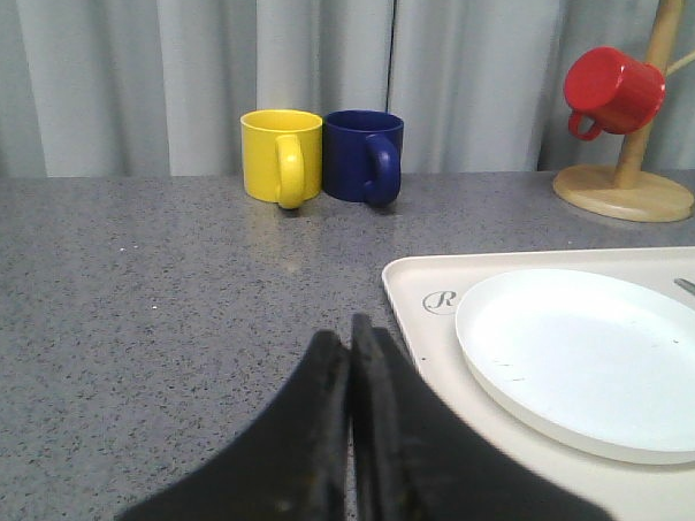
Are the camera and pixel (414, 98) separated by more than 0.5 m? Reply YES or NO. YES
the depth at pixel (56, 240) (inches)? 20.3
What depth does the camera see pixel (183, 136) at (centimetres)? 65.3
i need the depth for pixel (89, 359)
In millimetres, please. 373
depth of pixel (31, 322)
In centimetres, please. 40.6
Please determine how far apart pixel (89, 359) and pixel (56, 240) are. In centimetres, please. 19.1
